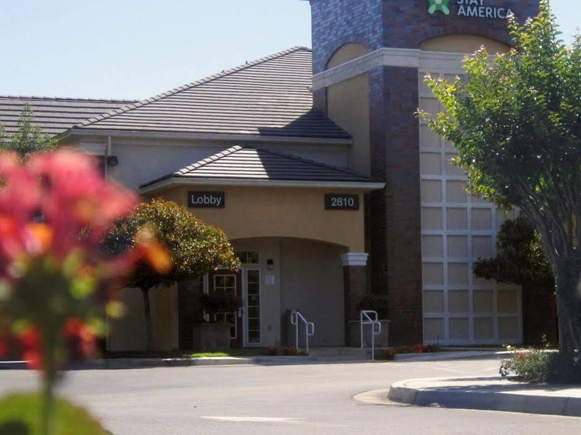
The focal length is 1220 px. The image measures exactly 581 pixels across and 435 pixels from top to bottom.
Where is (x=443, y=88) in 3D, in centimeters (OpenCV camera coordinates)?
(254, -215, 2003)

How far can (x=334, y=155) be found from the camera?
32.1m

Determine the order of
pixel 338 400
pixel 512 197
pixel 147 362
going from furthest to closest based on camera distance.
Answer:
pixel 147 362
pixel 512 197
pixel 338 400

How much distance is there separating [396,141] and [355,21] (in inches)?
135

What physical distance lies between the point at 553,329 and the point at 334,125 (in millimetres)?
7921

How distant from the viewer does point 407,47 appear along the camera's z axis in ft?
98.1

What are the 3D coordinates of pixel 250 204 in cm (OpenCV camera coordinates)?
(-96, -32, 2930)

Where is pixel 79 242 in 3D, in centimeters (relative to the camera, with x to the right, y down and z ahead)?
(-9, 1, 50)

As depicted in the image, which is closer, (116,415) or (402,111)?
(116,415)

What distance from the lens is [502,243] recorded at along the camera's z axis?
3035 centimetres

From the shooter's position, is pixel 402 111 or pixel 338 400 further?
pixel 402 111

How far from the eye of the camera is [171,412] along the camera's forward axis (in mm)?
13675

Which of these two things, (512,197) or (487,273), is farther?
(487,273)

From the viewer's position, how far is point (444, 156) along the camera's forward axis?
30.7 m

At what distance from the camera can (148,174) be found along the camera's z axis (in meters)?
30.9

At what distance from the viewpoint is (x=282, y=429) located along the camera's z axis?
38.6 feet

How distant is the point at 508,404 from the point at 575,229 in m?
5.12

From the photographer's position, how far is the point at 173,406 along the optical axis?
48.2 feet

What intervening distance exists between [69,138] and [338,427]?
20.2 m

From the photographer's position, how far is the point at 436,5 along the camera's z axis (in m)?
30.1

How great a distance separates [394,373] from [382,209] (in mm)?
9890

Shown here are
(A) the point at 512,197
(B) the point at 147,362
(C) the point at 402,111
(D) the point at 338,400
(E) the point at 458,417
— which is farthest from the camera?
(C) the point at 402,111

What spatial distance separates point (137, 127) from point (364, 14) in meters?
6.34
